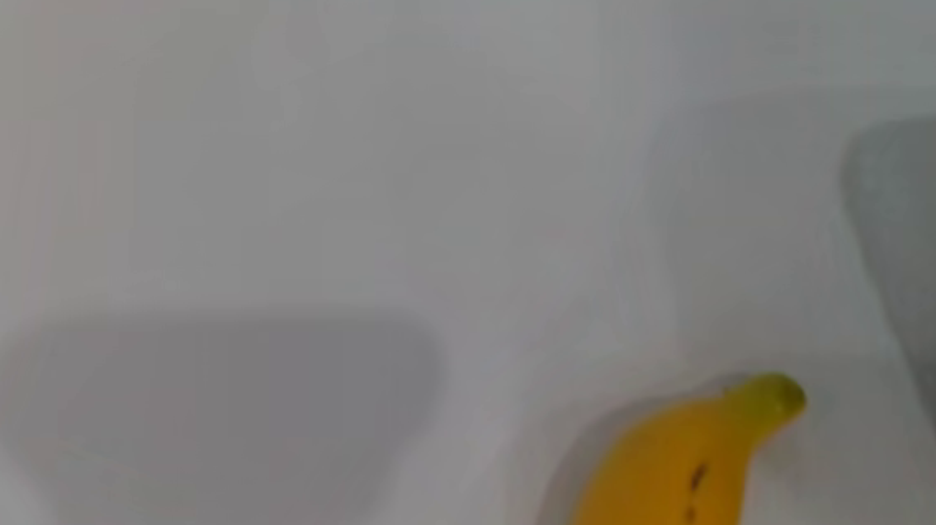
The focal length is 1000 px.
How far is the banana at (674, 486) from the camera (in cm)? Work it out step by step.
Actual span: about 3.2 cm
Edge pixels: (605, 457), (739, 514)
Apparent span = sqrt((739 - 605)^2 + (514 - 457)^2) = 146 px
Depth = focal length * actual span / apparent span = 1000 * 3.2 / 146 = 21.9 cm
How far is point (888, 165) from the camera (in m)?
0.335
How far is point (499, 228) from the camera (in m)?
0.286
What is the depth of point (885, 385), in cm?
29.2
